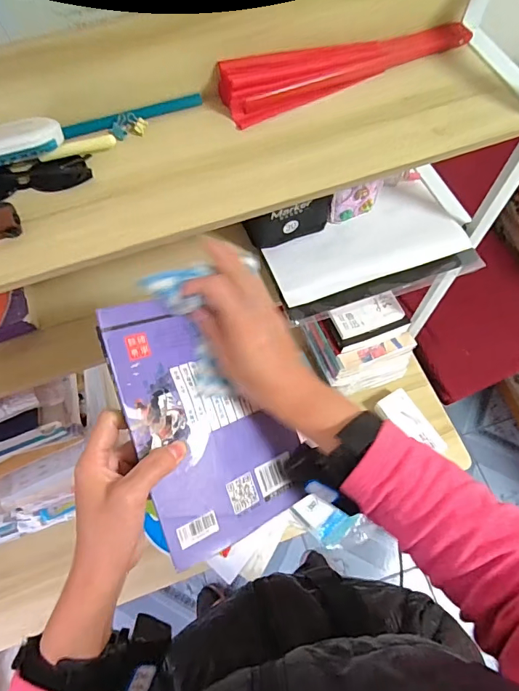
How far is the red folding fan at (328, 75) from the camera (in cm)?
53.5
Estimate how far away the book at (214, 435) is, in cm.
37.1
